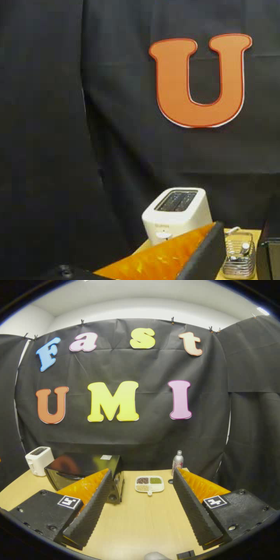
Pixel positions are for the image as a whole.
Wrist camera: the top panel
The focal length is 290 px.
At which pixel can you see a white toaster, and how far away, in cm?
[175, 214], 60.9 cm

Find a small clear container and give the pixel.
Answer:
(239, 257)

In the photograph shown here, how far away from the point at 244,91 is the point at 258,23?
8.76 inches

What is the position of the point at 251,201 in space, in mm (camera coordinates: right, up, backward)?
(308, -209, -770)

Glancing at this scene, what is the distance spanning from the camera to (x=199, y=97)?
31.61 inches

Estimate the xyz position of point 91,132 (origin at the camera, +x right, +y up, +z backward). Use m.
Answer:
(-0.161, 0.021, -0.931)

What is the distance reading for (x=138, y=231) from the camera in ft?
3.26

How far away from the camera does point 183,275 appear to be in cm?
10.6

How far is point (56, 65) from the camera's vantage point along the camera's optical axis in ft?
2.69

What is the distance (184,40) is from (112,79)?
0.26 m

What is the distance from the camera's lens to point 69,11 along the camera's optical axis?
2.686 feet

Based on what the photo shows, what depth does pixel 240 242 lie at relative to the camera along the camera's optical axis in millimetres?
631

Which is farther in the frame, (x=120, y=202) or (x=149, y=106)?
(x=120, y=202)

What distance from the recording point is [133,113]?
880 mm

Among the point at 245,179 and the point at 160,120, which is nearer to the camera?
the point at 245,179

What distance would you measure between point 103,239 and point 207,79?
683 mm

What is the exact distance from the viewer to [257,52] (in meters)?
0.70

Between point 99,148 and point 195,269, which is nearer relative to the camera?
point 195,269

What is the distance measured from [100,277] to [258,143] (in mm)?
723
